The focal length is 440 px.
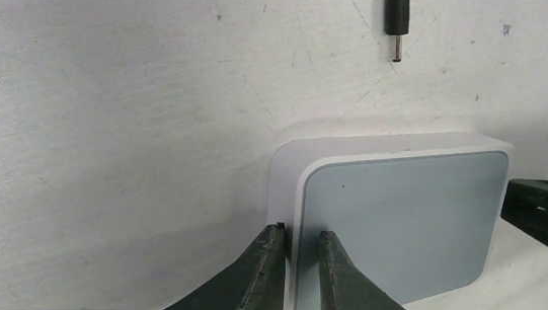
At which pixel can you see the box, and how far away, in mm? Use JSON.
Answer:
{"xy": [403, 218], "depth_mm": 160}

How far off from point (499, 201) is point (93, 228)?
158mm

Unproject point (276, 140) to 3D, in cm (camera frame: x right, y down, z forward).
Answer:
(0.1, -0.5, 15.5)

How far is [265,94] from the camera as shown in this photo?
0.487 feet

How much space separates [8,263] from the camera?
13.2 cm

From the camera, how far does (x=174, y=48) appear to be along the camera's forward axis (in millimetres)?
133

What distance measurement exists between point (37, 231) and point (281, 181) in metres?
0.074

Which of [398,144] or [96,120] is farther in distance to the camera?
[398,144]

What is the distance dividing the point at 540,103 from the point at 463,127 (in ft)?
0.173

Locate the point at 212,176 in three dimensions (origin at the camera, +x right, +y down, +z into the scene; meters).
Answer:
(-0.020, 0.007, 0.149)

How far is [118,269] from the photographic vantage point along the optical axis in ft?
0.476

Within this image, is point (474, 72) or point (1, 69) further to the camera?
point (474, 72)

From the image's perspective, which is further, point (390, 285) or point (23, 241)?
point (390, 285)

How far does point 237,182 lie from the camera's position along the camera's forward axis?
0.503 ft

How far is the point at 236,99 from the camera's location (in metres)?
0.145

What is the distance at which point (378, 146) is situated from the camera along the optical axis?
0.156 meters

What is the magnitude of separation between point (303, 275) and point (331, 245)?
3.4cm

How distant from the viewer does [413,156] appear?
15.3 cm
